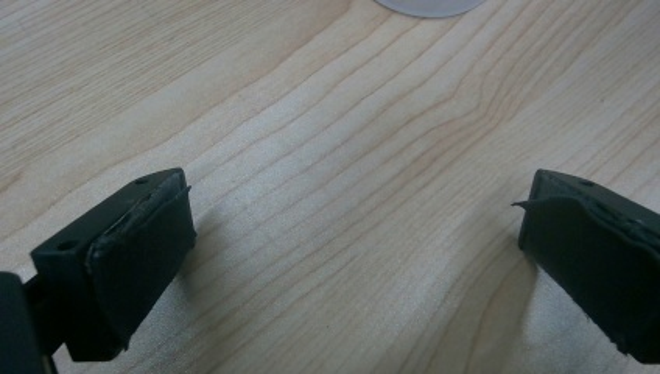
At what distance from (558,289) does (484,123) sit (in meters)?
0.053

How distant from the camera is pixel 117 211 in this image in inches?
2.51

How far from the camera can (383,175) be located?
0.104 m

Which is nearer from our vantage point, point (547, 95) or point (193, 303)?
point (193, 303)

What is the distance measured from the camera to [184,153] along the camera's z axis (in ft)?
0.350

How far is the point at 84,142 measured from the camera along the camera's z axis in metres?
0.108

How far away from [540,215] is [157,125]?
114 mm

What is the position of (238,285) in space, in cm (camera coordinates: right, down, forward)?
(-2.5, 2.7, 9.1)

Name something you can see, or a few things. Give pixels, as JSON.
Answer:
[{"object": "box", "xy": [428, 5]}]

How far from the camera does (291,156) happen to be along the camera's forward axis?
4.18 inches

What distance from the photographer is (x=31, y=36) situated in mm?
125

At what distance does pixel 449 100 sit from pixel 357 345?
82 millimetres

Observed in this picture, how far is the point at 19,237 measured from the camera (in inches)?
3.81

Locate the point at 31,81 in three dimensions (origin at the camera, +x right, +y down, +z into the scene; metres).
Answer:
(-0.104, -0.037, 0.117)

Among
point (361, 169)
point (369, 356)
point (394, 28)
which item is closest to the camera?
point (369, 356)

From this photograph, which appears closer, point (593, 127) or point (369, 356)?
point (369, 356)

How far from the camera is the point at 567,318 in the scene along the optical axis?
0.088 meters

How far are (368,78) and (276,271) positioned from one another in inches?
2.82
